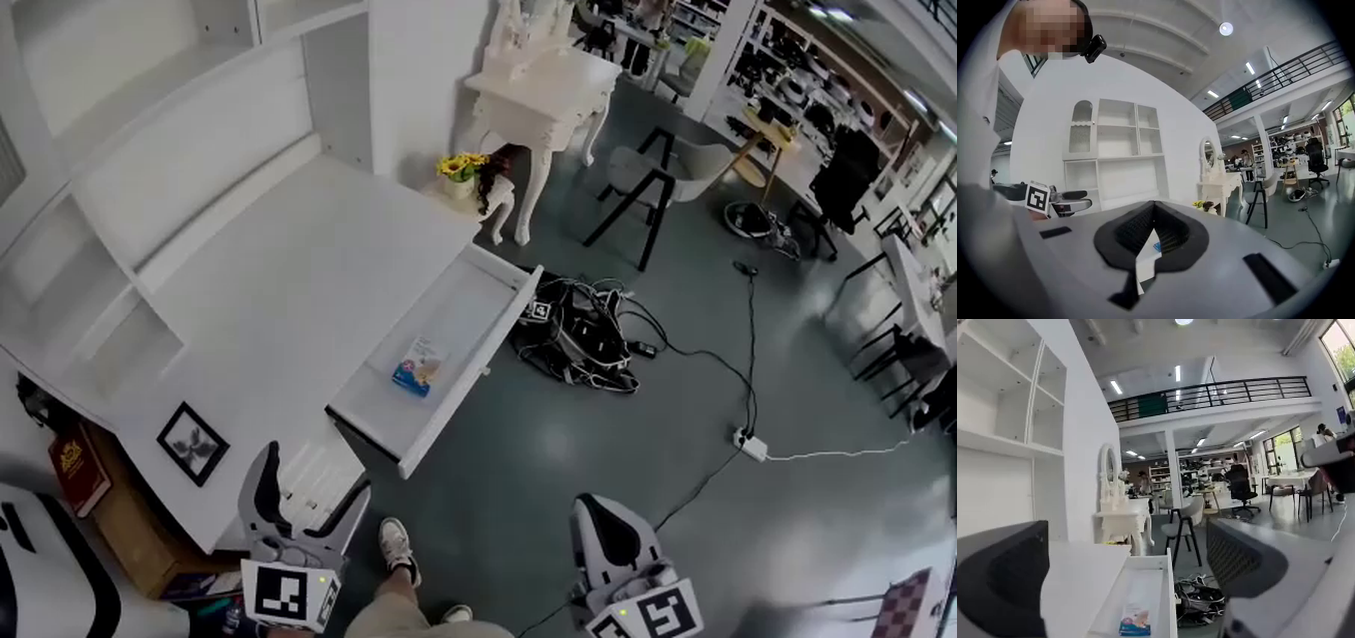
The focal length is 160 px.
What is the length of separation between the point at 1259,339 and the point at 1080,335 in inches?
248.25

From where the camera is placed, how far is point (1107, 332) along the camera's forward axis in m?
3.603

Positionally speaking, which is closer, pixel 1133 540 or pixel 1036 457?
pixel 1036 457

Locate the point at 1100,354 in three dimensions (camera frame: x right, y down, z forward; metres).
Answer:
(-1.867, -4.332, 4.152)

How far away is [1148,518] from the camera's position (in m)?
2.338

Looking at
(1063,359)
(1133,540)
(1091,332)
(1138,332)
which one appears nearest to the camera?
(1063,359)

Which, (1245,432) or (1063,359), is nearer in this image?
(1063,359)

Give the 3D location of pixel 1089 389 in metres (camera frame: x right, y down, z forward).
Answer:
(-0.781, -1.053, 1.554)

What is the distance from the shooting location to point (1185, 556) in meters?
2.067

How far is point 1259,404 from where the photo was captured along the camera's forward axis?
3905mm

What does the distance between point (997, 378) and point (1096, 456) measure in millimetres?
1330

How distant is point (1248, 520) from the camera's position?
3009mm

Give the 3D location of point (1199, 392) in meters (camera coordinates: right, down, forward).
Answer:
(1.414, -2.580, 4.296)

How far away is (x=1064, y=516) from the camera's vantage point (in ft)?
2.590

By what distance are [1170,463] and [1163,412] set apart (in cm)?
156.4

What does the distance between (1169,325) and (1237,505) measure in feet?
19.764

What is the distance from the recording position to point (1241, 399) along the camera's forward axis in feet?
13.973

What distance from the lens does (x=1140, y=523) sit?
1626 mm

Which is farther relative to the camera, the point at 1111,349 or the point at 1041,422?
the point at 1111,349

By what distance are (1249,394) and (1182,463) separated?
3149 millimetres

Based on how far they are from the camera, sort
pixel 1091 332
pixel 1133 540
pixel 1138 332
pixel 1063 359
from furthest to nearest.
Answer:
pixel 1138 332
pixel 1091 332
pixel 1133 540
pixel 1063 359

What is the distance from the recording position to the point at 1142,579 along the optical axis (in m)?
0.665

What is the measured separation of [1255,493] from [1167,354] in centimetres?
479.7
